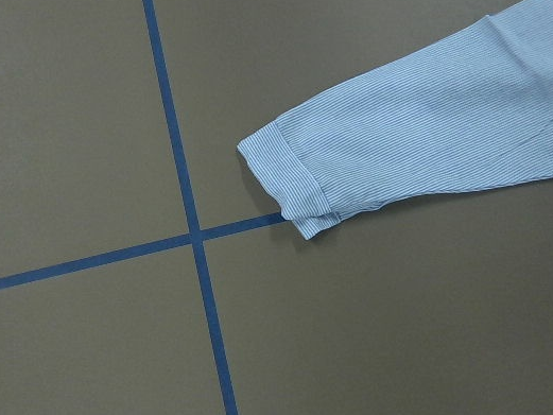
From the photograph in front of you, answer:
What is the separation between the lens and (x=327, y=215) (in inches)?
17.75

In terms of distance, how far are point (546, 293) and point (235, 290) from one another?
0.911ft

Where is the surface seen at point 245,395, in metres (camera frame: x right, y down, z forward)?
(-0.027, 0.162, 0.429)

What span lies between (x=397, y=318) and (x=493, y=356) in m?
0.09

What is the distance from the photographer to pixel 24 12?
50.4 cm

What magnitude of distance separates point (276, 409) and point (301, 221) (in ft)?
0.54

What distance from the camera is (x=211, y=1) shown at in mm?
502

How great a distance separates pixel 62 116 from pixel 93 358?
9.11 inches

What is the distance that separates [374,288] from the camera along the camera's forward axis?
0.44 metres

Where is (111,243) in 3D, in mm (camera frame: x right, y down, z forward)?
(-151, 33, 456)

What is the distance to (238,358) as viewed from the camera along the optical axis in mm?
435

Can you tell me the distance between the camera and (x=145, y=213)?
46.1cm

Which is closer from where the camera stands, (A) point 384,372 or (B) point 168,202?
(A) point 384,372

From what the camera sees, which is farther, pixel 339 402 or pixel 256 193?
pixel 256 193

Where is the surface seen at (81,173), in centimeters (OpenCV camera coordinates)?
(-18.6, -3.2, 47.0)

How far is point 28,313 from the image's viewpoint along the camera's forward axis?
1.460 feet

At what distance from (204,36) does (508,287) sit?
375mm

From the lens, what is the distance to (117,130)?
0.48 m

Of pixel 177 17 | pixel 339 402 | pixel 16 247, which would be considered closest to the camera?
pixel 339 402

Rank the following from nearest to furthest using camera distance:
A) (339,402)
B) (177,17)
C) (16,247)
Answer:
(339,402) → (16,247) → (177,17)

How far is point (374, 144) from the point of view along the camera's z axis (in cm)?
46.6

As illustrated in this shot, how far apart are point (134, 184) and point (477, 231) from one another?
1.054ft

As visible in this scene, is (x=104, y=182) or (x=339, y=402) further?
(x=104, y=182)
